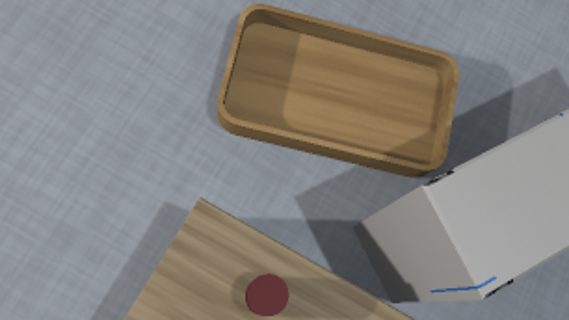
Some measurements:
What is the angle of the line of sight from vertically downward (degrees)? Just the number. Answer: 14
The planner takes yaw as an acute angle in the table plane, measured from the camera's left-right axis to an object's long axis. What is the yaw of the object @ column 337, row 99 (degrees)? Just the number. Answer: 13
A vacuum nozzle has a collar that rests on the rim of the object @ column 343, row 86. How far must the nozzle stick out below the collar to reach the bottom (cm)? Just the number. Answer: 1.0
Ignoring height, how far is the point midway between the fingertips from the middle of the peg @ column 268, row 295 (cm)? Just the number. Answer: 1.4
